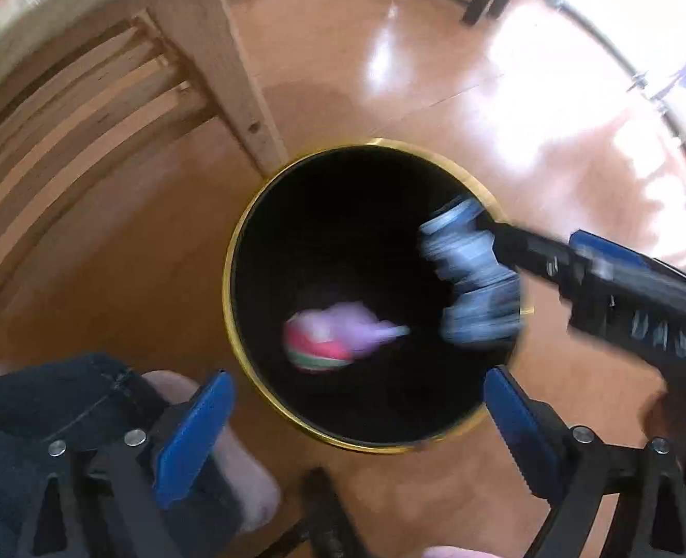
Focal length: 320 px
[request] Find the depth of the spot at (188, 110). Give it in cm. Number only.
[reply] 26.1
[request] Tell me the distance between the spot at (606, 317) and the spot at (198, 74). Give it in cm. Number only.
[reply] 27.6
[request] What is the depth value of the spot at (288, 404) in cm? Number only.
[reply] 20.8
[request] How far is the spot at (374, 515) from me, looking through this camera in cm? Number only.
[reply] 39.5
[request] Report the depth value at the spot at (606, 317). Give it in cm. Number only.
[reply] 9.0
[request] Which is at a greater distance from the camera, the spot at (353, 544) or the spot at (198, 74)?
[reply] spot at (353, 544)
